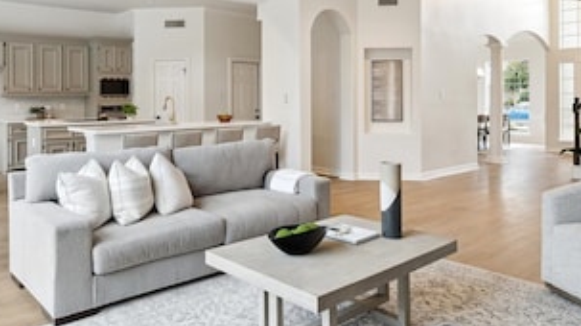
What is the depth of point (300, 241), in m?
2.334
